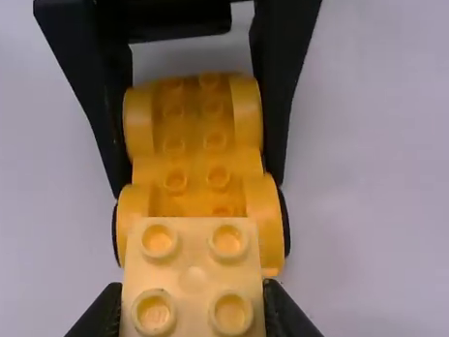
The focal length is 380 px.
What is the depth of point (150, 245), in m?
0.093
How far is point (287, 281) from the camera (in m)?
0.144
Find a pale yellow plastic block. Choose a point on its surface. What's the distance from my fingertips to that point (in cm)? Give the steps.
Where the fingertips would meet: pixel (191, 303), depth ≈ 9.5 cm
Pale yellow plastic block: pixel (193, 319), depth ≈ 8.2 cm
Forward = object depth - fingertip depth = 8.2 - 9.5 = -1.3 cm
Right of the fingertips ≈ 0.0 cm
Down from the fingertips ≈ -0.1 cm
Straight-line distance = sqrt(forward^2 + right^2 + down^2) = sqrt((-1.3)^2 + 0.0^2 + (-0.1)^2) = 1.3 cm
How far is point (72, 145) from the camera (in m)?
0.187
